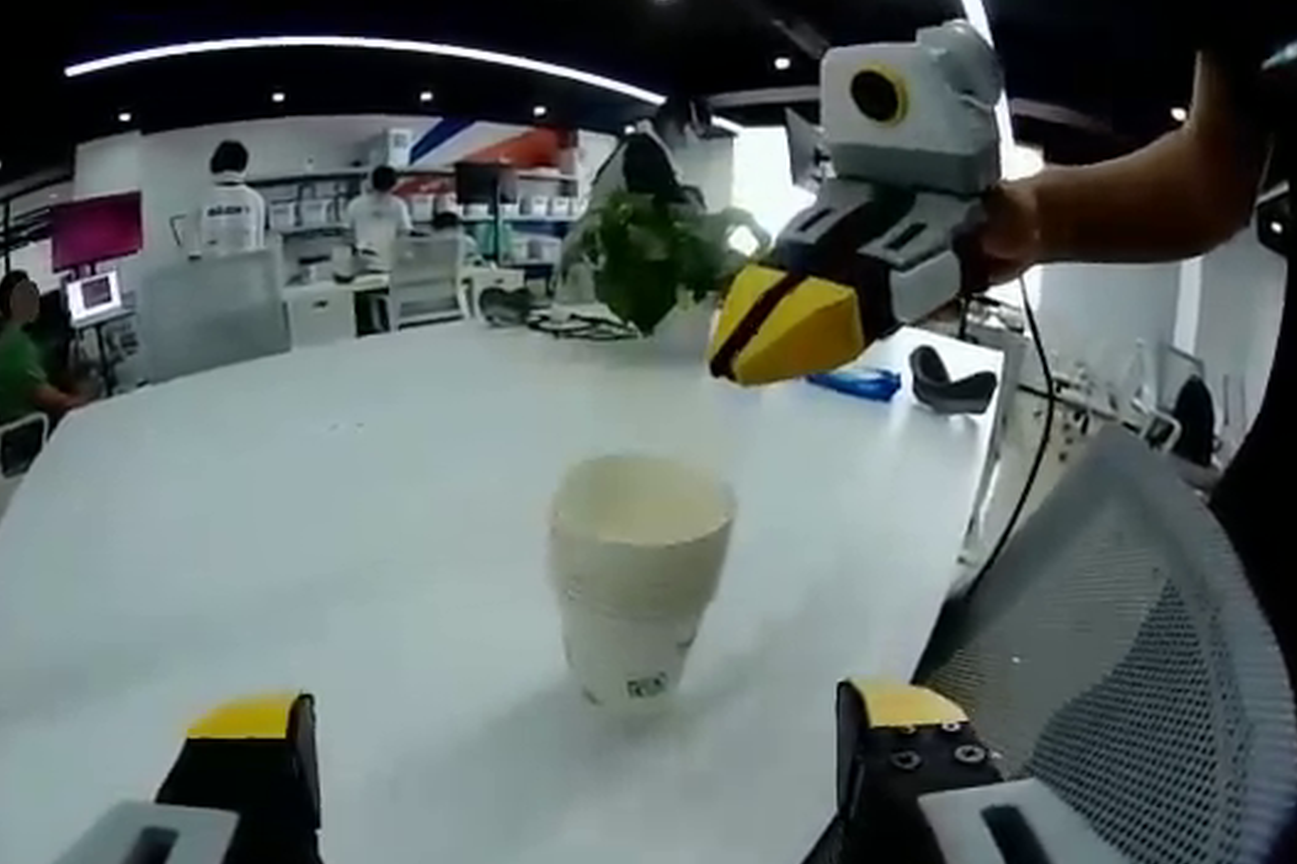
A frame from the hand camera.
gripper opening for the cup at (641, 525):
0.062 m
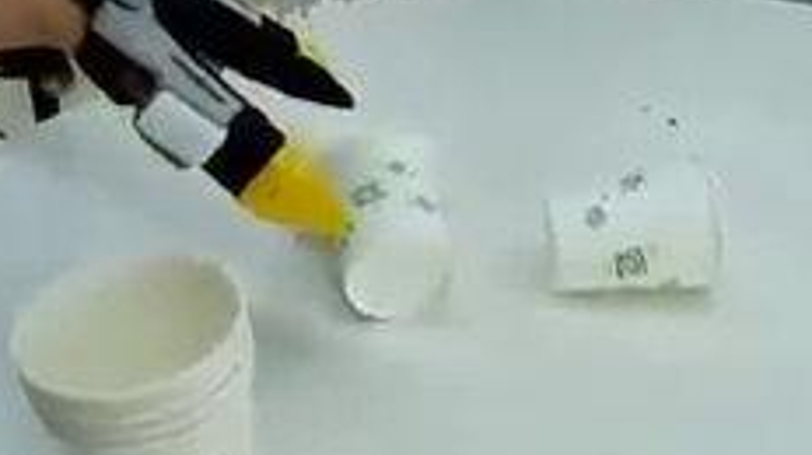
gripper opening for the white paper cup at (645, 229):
0.057 m
